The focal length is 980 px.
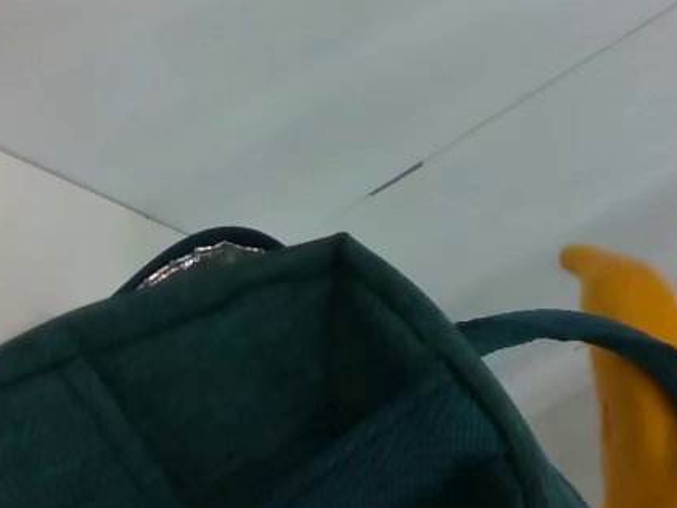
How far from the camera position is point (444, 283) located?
2.957 feet

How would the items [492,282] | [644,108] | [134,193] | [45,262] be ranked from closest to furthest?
[45,262] < [134,193] < [644,108] < [492,282]

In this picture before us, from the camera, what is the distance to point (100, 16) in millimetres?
424

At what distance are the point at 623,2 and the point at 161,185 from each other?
0.953 feet

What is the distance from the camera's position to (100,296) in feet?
1.612

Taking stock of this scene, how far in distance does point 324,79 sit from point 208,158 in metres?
0.080

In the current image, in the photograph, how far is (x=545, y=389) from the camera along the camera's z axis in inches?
60.07

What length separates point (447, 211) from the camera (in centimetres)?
75.5

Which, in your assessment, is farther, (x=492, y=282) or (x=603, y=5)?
(x=492, y=282)

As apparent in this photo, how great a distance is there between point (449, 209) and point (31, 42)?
401mm

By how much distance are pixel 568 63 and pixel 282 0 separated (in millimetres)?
238

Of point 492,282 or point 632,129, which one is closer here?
point 632,129

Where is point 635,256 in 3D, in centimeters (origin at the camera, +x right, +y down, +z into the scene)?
(31.9, 0.3, 107.1)

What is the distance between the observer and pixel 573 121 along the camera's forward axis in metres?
0.705

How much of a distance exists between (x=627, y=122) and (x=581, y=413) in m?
1.050

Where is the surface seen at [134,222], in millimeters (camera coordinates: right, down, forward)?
(-119, -18, 569)

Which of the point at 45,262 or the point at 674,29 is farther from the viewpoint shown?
the point at 674,29

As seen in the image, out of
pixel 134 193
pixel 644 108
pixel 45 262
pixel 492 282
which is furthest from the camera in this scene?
pixel 492 282

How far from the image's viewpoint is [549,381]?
1.481 meters

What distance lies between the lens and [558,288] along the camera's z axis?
41.77 inches

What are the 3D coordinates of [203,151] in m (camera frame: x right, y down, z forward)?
(-0.075, -0.057, 0.546)

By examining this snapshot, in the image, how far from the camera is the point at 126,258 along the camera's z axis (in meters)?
0.539

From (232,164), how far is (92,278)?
0.390 ft
